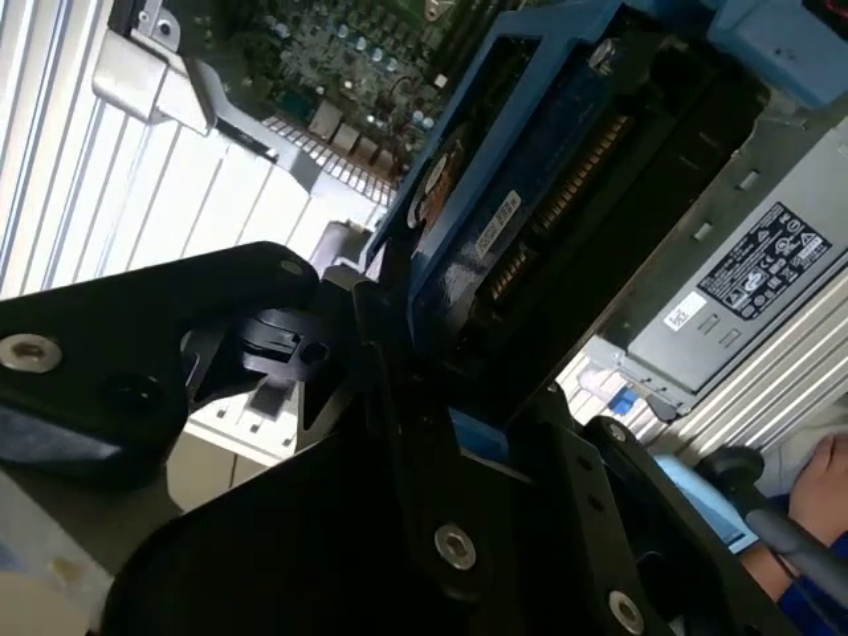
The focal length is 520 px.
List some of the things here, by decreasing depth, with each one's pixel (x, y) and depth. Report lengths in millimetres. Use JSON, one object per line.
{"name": "light blue plastic handle", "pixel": [721, 516], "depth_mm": 610}
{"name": "green circuit board", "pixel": [369, 80], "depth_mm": 399}

